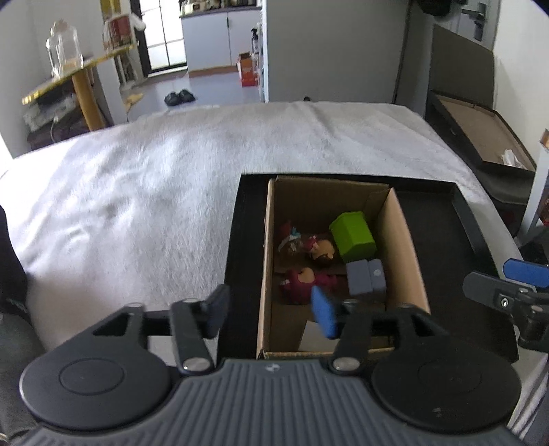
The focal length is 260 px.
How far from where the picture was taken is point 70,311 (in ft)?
0.94

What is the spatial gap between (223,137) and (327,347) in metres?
0.52

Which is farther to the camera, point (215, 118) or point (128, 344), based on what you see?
point (215, 118)

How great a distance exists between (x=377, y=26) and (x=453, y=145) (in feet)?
3.87

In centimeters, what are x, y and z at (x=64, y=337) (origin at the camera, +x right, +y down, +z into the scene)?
(-31.1, 16.4, 26.1)

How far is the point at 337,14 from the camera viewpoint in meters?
1.11

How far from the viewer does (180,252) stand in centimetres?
35.5

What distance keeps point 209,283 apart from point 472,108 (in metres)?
1.09

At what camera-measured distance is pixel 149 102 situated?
2.00 metres

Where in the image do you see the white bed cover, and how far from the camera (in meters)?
(154, 192), 0.453 meters

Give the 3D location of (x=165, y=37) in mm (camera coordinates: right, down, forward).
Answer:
(-1313, -2356, 2288)

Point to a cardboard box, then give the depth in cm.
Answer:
(405, 240), 25.3 cm

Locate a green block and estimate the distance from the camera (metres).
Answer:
(353, 235), 0.303 metres

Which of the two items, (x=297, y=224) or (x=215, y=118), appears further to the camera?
(x=215, y=118)

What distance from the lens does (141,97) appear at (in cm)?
209.8

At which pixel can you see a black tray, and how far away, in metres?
(460, 247), 0.351 metres

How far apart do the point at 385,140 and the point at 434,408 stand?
640mm

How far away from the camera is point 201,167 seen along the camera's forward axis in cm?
50.7

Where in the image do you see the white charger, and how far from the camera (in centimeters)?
(316,338), 25.1 centimeters

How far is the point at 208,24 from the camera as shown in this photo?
1935 millimetres

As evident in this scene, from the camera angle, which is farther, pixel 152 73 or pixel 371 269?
pixel 152 73

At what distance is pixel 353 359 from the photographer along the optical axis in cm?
6.0
